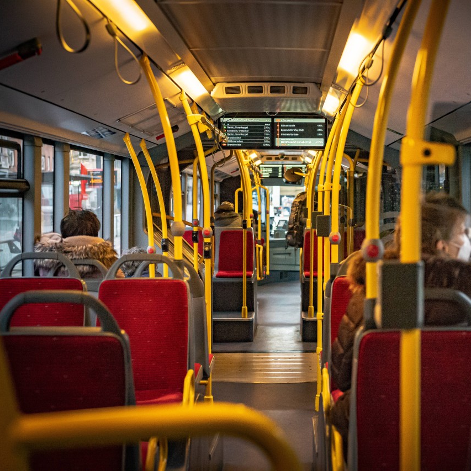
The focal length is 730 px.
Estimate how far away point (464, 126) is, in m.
2.315
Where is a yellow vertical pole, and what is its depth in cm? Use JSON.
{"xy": [171, 159], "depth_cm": 457.7}
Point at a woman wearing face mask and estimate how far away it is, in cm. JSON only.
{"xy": [438, 274], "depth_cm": 247.1}
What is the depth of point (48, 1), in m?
3.563
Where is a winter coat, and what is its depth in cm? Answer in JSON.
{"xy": [432, 317], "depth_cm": 262.3}
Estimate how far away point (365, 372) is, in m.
2.639
